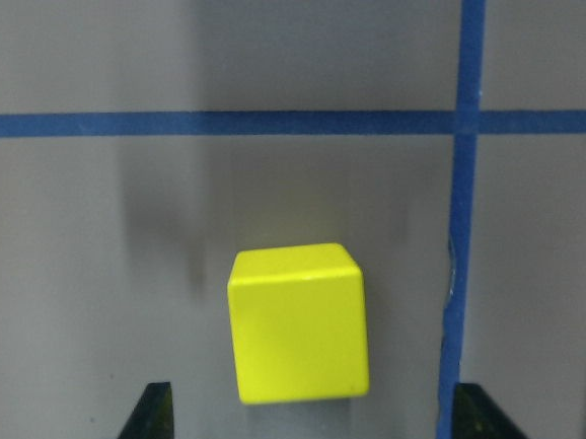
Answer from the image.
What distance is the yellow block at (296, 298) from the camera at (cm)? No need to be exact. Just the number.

17

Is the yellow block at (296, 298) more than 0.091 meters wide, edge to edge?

no

